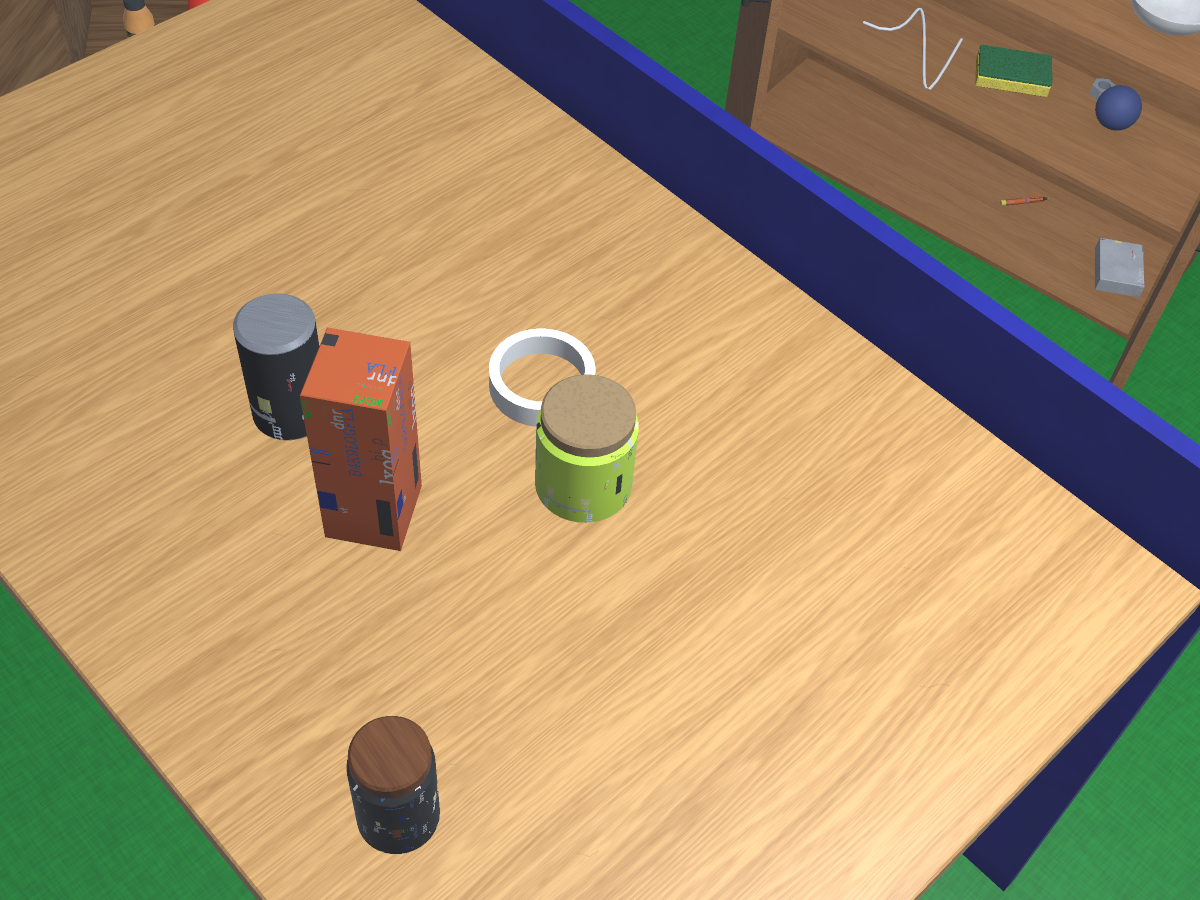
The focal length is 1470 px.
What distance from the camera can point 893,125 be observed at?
2561 millimetres

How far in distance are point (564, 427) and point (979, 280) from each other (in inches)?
54.12

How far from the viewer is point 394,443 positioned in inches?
43.80

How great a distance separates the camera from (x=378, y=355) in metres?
1.094

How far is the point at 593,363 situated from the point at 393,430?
0.267 m

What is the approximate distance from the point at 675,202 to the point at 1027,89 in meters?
1.033

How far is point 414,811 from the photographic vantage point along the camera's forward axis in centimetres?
100.4

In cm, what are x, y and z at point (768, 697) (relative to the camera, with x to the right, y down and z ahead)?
(13.1, 19.3, 114.8)

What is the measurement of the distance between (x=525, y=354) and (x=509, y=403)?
0.076 metres

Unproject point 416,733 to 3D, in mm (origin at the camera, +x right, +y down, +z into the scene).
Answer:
(-124, 192, 996)

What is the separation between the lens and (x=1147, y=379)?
2.247 meters

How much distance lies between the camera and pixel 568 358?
1342mm

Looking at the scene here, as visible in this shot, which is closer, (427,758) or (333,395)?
(427,758)

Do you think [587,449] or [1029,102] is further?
[1029,102]

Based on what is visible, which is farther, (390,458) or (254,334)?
(254,334)

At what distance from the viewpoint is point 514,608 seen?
3.888 feet

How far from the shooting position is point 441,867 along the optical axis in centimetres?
105.3

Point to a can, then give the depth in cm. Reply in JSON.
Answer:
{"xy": [276, 360], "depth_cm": 118.6}
